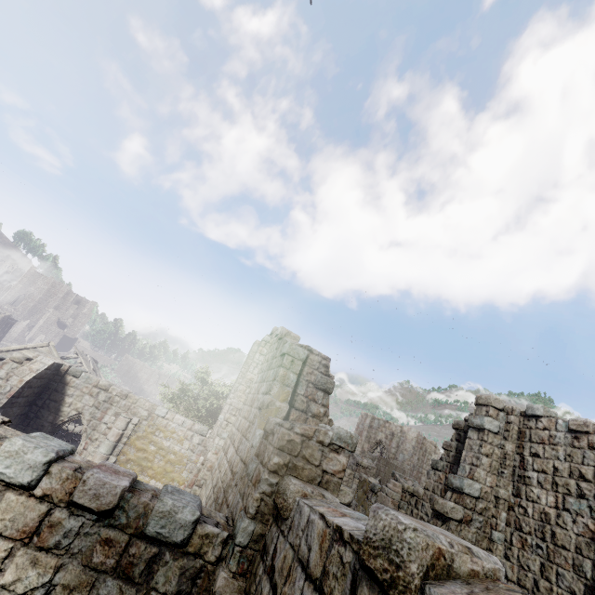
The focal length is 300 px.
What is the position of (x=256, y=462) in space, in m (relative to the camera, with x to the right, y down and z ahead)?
(-0.75, 2.98, 5.38)

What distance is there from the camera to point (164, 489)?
4895 millimetres

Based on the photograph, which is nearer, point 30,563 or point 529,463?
point 30,563

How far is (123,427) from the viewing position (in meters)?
16.0

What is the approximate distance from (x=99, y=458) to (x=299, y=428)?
51.3 ft

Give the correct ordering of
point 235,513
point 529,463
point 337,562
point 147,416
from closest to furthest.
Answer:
point 337,562 → point 235,513 → point 529,463 → point 147,416

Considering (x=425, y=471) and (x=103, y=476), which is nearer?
(x=103, y=476)

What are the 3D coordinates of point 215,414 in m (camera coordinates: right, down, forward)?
(-7.10, 10.07, 25.67)

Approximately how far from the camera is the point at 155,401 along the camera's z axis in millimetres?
60531

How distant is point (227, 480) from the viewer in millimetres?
8719

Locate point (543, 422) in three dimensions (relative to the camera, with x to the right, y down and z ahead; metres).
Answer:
(8.84, 4.50, 10.70)

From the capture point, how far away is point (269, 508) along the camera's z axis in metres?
4.55

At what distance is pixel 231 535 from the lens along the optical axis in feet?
15.1

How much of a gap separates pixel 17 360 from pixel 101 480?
1676 cm

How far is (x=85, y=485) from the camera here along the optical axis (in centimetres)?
422

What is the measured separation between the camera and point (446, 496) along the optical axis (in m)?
10.9

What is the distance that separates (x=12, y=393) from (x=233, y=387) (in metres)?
10.3

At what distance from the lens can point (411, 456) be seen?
25359 mm

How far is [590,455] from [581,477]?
2.39 ft

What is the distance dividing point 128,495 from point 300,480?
255 centimetres

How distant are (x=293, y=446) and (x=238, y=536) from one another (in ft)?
4.62

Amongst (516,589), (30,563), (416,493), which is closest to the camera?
(516,589)

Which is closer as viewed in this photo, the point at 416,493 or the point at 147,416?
the point at 416,493
